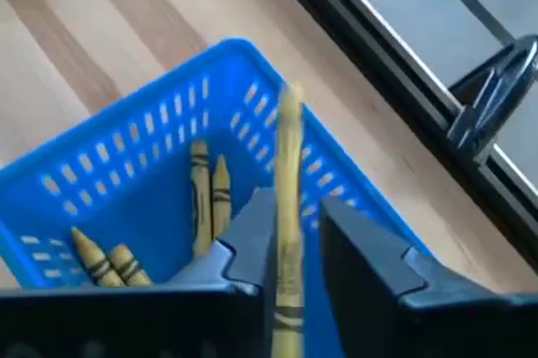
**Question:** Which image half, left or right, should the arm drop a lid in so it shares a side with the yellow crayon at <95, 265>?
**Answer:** left

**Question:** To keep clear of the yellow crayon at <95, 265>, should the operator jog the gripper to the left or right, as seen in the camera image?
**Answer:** right

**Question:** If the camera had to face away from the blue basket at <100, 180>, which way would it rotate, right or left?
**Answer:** right

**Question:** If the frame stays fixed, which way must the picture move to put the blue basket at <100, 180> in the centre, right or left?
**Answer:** right

